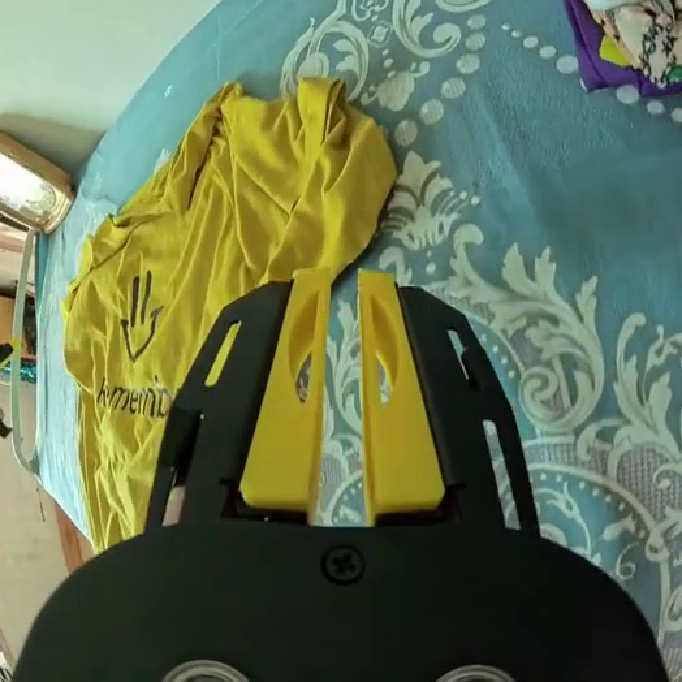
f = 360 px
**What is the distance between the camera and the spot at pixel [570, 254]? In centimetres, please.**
18.9 cm

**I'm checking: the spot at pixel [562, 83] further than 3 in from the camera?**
yes

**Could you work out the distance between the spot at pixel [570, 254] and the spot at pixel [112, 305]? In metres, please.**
0.705 m

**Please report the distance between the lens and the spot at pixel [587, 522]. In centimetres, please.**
17.6 cm

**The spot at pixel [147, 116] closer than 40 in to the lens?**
yes

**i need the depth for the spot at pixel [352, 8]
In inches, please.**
11.6 in

